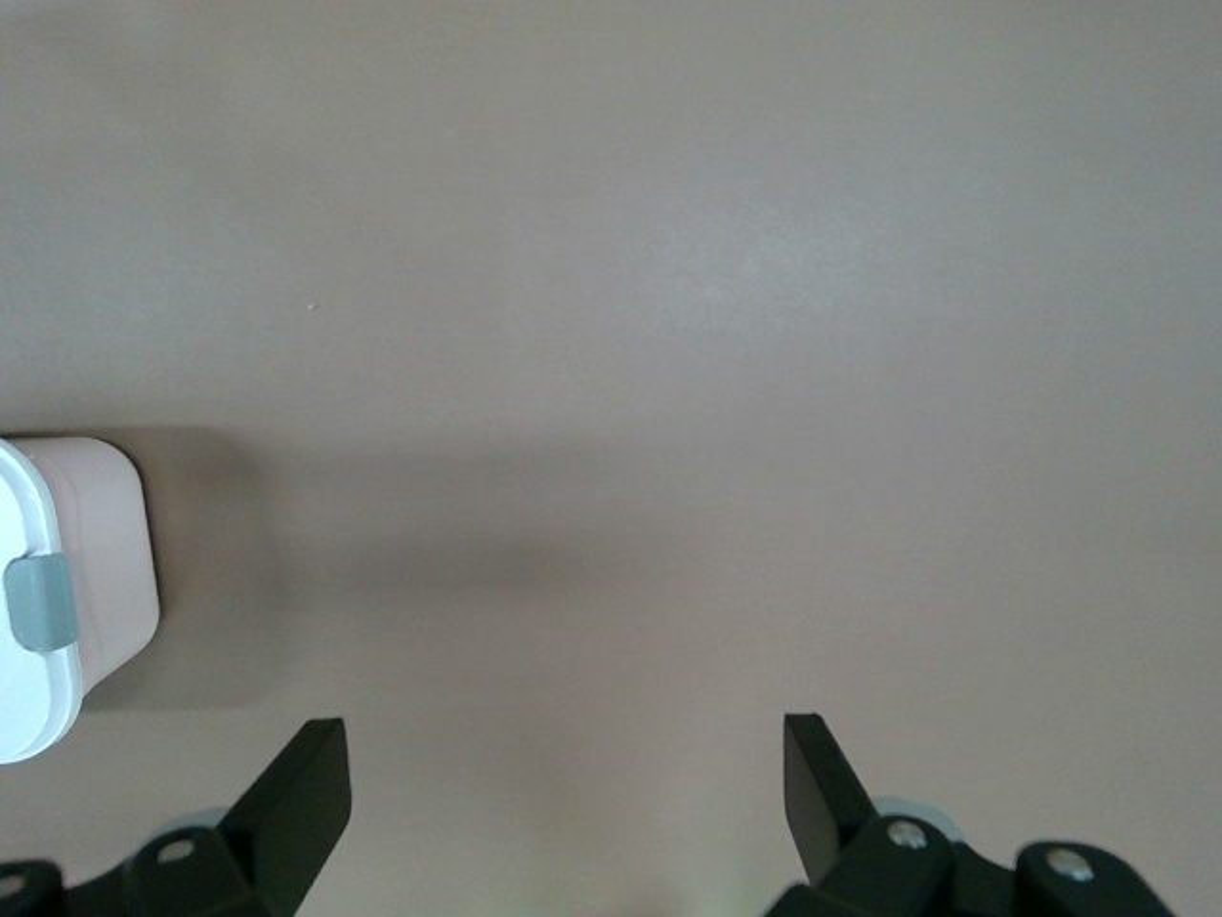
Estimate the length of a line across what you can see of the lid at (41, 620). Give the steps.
Physical span ≈ 19.4 cm
Opposite edges: (41, 476), (41, 751)
Span in the image = 751 - 476 = 275 px
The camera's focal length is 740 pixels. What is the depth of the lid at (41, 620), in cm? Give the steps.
Depth = focal length · physical span / span in the image = 740 · 19.4 / 275 = 52.2 cm
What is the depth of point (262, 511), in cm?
63.2
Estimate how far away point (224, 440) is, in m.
0.623
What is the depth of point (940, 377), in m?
0.592
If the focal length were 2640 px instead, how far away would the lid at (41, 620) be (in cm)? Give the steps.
Depth = focal length · physical span / span in the image = 2640 · 19.4 / 275 = 186.2 cm
